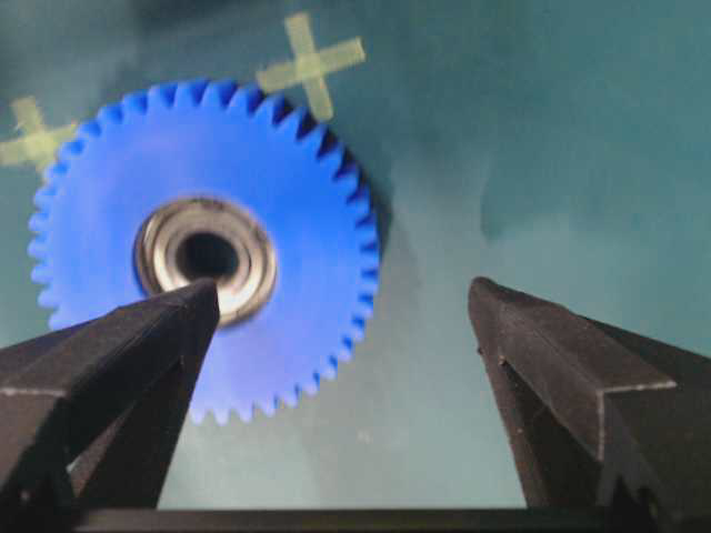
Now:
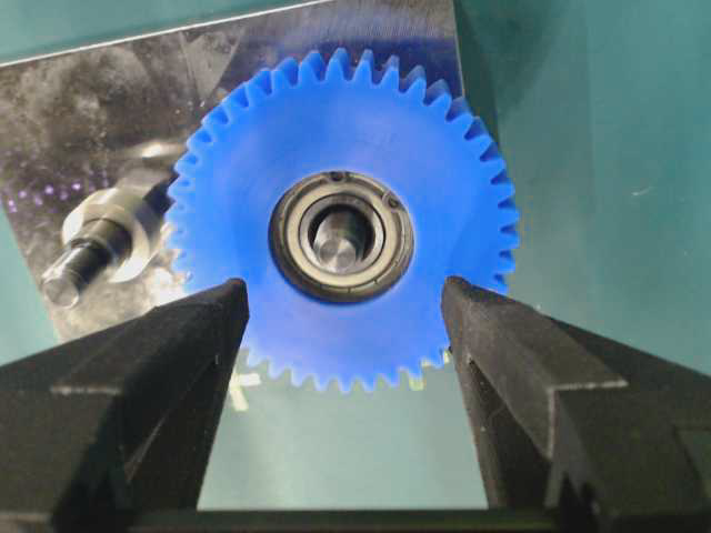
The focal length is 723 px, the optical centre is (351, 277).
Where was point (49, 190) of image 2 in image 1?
out of view
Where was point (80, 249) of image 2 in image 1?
out of view
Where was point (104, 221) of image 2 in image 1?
out of view
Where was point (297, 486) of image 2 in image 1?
hidden
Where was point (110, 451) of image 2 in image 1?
on the gripper
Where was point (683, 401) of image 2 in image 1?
on the gripper
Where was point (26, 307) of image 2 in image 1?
out of view
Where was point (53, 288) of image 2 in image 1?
out of view
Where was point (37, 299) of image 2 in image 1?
out of view
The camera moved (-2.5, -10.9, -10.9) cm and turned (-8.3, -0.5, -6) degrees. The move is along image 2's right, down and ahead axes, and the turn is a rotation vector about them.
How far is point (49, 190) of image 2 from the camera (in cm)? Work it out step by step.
Match in image 1: out of view, so can't triangulate
Depth ≈ 22.6 cm
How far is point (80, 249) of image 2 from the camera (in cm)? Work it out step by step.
Match in image 1: out of view, so can't triangulate
Depth ≈ 18.7 cm
